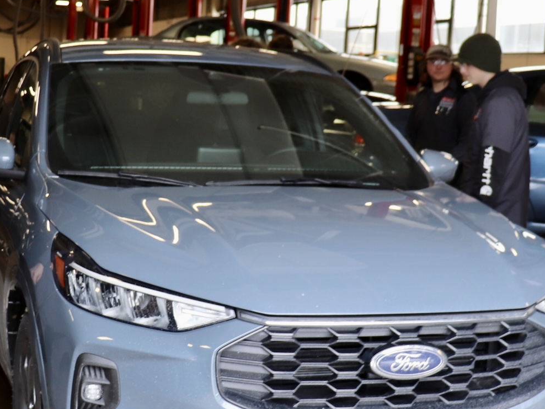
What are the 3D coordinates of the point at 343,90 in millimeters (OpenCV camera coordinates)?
(297, -481, 4275)

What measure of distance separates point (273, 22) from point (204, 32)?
1.69m

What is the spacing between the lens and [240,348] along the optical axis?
2573mm

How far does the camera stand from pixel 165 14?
116ft

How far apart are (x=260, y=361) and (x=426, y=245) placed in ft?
2.24

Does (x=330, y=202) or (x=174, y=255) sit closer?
(x=174, y=255)

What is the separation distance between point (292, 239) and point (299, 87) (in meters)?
1.36

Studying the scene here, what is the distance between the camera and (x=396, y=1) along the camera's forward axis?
20.5 m

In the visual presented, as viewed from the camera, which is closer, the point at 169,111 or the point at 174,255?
the point at 174,255

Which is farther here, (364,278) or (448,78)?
(448,78)

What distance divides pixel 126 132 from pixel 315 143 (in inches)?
29.3

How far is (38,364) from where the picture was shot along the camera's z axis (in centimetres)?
286

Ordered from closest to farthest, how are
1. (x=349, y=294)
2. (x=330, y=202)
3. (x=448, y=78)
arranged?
(x=349, y=294) → (x=330, y=202) → (x=448, y=78)

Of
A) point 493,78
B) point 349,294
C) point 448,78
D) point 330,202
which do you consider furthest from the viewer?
point 448,78

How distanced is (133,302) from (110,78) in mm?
1466

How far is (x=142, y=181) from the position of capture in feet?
11.0

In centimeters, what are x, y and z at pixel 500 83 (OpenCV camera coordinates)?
(111, -59, 499)

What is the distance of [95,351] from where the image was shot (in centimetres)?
261

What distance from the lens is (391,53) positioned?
2033cm

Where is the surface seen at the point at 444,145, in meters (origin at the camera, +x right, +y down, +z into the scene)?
(1.06, -0.36, 6.28)

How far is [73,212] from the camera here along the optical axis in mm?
3031

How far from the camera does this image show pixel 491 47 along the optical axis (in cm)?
527

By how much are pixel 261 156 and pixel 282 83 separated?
0.52 m
